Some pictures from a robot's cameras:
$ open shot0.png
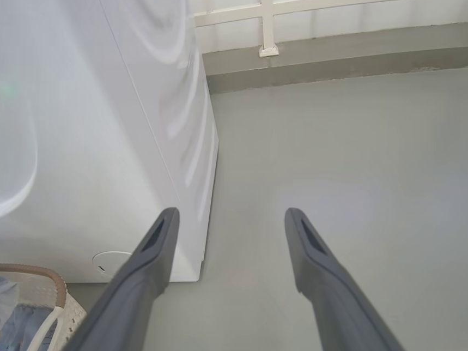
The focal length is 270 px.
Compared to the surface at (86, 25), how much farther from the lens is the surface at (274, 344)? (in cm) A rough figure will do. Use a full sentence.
The surface at (274, 344) is farther from the camera than the surface at (86, 25) by 20cm.
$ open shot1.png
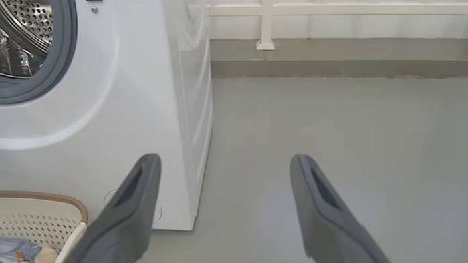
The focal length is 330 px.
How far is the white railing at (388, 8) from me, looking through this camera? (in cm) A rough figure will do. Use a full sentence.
The white railing at (388, 8) is at a depth of 117cm.
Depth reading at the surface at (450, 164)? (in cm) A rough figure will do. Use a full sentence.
The distance between the lens and the surface at (450, 164) is 80cm.
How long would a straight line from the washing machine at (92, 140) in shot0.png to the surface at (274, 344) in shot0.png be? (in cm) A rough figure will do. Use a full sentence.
The surface at (274, 344) in shot0.png lies at a distance from the washing machine at (92, 140) in shot0.png of about 36cm.
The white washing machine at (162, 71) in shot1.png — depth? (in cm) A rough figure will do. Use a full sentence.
Seen from the camera, the white washing machine at (162, 71) in shot1.png lies at a depth of 43cm.
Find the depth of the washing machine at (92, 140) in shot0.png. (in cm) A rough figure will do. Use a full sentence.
The camera sees the washing machine at (92, 140) in shot0.png at a depth of 24cm.
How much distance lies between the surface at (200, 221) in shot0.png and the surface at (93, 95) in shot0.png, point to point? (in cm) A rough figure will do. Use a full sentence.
In the real scene, the surface at (200, 221) in shot0.png and the surface at (93, 95) in shot0.png are separated by 31cm, point to point.
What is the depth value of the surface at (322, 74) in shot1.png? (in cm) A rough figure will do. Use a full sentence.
Looking through the camera, the surface at (322, 74) in shot1.png is about 121cm away.
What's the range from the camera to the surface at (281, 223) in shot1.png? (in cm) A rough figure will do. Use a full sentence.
The distance from the camera to the surface at (281, 223) in shot1.png is 66cm.
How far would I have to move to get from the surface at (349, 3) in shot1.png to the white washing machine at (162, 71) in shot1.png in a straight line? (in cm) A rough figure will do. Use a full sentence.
Between the surface at (349, 3) in shot1.png and the white washing machine at (162, 71) in shot1.png, the distance is 96cm.
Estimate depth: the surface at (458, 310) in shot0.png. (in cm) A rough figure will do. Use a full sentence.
The surface at (458, 310) in shot0.png appears at a camera distance of 38cm.
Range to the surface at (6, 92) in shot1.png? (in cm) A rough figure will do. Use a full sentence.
In camera coordinates, the surface at (6, 92) in shot1.png has a depth of 48cm.
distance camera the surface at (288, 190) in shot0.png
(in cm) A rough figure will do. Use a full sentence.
Looking through the camera, the surface at (288, 190) in shot0.png is about 60cm away.
